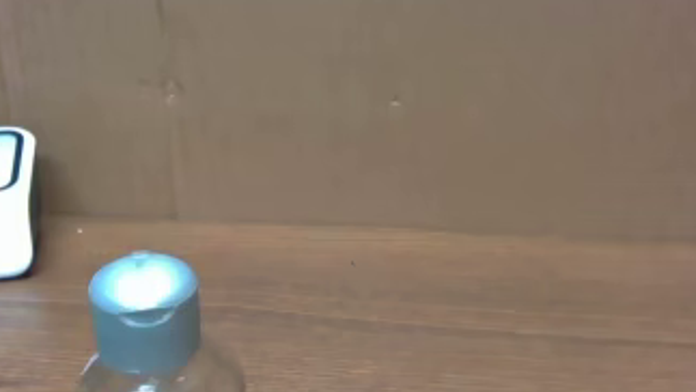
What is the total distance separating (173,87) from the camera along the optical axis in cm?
59.6

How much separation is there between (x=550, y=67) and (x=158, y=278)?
454mm

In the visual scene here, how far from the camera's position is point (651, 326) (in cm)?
49.1

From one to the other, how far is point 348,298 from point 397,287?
43 millimetres

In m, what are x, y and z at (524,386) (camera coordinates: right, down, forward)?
(0.106, 0.115, 0.420)

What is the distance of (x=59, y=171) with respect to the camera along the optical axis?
2.069 ft

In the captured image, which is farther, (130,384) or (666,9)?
(666,9)

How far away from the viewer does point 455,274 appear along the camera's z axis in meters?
0.554

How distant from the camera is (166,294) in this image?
0.622 ft

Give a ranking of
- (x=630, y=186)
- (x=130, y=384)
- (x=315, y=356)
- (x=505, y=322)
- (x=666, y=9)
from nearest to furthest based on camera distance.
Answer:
(x=130, y=384)
(x=315, y=356)
(x=505, y=322)
(x=666, y=9)
(x=630, y=186)

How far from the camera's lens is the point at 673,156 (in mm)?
595

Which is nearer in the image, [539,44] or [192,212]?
[539,44]

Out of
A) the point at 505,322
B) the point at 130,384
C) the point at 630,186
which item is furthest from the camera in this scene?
the point at 630,186

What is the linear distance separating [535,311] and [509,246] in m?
0.108

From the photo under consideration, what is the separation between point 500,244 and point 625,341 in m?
0.158

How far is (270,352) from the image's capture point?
0.443 m

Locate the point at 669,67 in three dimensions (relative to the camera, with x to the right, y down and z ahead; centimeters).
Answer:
(24.9, -9.9, 56.9)

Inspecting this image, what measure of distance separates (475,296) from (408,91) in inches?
7.01

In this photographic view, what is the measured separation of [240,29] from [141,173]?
0.526 ft

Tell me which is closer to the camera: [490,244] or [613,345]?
[613,345]

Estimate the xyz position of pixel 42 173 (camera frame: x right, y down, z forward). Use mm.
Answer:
(-284, -21, 633)

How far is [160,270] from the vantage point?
0.195 metres

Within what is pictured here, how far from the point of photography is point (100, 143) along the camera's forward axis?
2.029 ft
